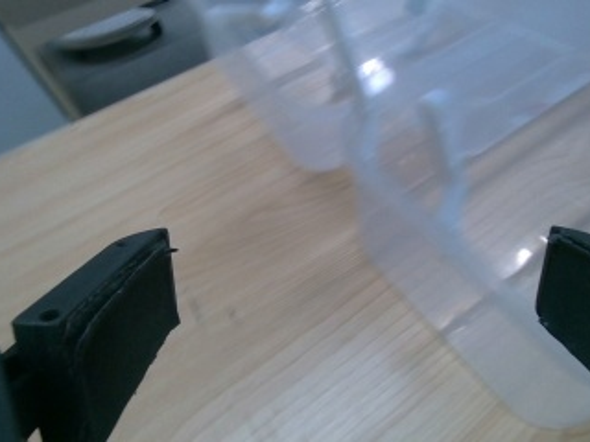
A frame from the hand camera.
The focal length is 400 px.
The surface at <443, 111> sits 14.3in from the camera.
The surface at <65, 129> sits 16.7in from the camera.
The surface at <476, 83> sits 14.9in from the camera.
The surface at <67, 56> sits 68.8in from the camera.
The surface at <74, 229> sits 13.3in from the camera.
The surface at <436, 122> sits 14.0in from the camera.
